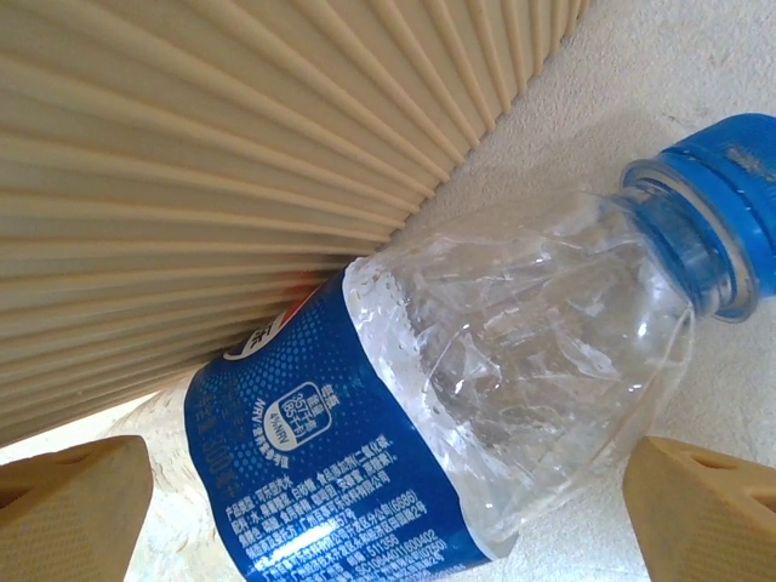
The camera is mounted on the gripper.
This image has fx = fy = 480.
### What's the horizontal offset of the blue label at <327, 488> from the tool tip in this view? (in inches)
Left by 0.4 inches

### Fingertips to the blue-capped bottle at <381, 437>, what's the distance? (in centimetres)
2.0 centimetres

